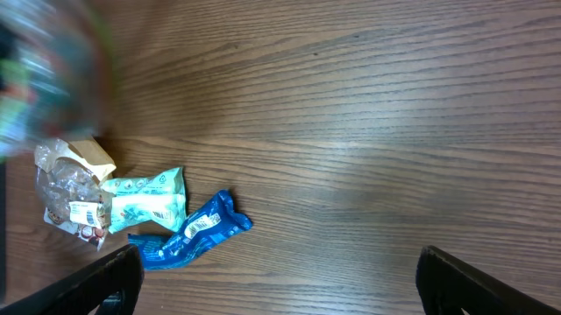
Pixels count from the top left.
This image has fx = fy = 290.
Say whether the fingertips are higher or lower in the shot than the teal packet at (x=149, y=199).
In the shot, the fingertips appear lower than the teal packet at (x=149, y=199).
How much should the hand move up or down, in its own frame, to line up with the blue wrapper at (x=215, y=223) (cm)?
Move the gripper 14.0 cm down.
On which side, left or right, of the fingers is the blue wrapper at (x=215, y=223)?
Pretty sure it's left.
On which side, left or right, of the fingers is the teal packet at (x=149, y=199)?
Pretty sure it's left.
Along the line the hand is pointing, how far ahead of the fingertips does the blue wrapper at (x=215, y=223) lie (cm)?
That'd be 19.9 cm.
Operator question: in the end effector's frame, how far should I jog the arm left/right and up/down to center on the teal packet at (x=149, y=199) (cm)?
Shift 16.5 cm left and 12.9 cm down.
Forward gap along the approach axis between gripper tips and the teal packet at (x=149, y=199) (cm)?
23.2 cm more.
